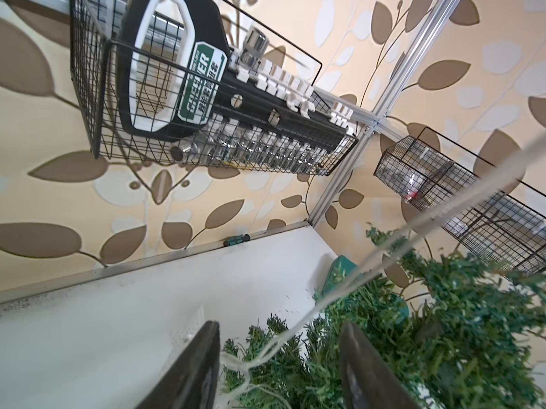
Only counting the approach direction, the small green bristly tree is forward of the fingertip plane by 2.7 cm.
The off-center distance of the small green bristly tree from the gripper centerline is 11.0 cm to the right.
